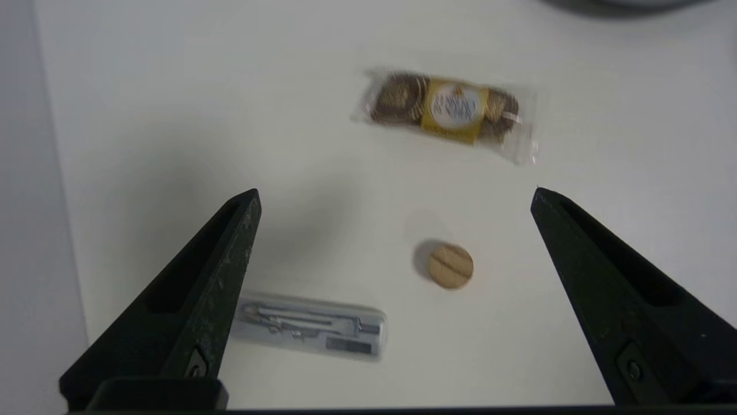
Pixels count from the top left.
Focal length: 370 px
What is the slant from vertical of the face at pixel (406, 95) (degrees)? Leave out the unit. 72
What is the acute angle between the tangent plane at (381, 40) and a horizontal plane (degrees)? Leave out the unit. 0
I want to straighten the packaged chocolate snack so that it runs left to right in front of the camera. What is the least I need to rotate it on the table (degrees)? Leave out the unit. 9
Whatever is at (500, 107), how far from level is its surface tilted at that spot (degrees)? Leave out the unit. 21
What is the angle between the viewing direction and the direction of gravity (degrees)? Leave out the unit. 9
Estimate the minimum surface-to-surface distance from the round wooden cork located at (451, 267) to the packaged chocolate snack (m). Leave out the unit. 0.076
